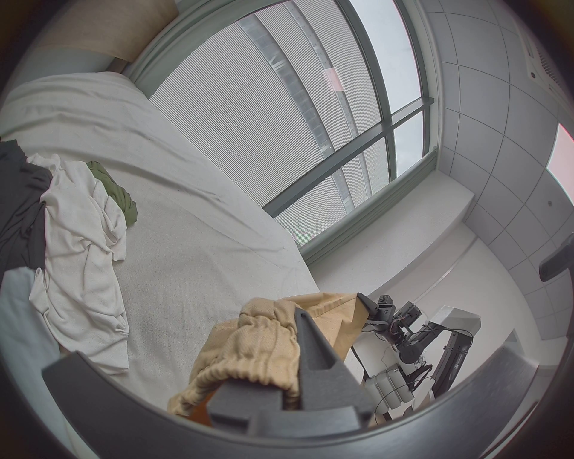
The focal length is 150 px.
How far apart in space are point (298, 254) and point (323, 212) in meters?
0.67

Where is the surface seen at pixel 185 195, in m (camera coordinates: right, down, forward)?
(-0.343, -0.116, 0.464)

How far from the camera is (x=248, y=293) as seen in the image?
1.487 feet

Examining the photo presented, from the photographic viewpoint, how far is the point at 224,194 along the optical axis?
78.9cm

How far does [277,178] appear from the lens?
1.42 meters

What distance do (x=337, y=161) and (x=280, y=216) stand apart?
78.8cm

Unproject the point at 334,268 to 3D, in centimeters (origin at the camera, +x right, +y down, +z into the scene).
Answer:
(66.0, 53.8, 206.0)

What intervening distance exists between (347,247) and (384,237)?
537mm

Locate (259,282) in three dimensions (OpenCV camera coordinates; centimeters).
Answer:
(-9.9, 19.2, 54.2)

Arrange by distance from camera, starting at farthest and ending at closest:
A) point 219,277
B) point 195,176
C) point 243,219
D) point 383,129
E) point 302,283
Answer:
point 383,129 > point 302,283 > point 243,219 > point 195,176 > point 219,277

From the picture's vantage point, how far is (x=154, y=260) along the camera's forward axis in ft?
0.81

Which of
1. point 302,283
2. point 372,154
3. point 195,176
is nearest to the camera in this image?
point 195,176

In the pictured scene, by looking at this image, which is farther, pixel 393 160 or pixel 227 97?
pixel 393 160

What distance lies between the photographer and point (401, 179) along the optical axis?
1.78m

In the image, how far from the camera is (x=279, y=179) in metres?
1.43

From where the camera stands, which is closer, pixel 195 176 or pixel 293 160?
pixel 195 176

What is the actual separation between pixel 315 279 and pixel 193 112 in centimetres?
223.5

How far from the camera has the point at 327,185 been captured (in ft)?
5.12

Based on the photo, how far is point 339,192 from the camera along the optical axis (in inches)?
66.43

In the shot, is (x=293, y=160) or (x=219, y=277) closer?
(x=219, y=277)

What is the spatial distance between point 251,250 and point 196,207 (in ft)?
0.94

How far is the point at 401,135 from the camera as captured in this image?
143.5cm

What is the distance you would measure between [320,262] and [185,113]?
221.7 cm
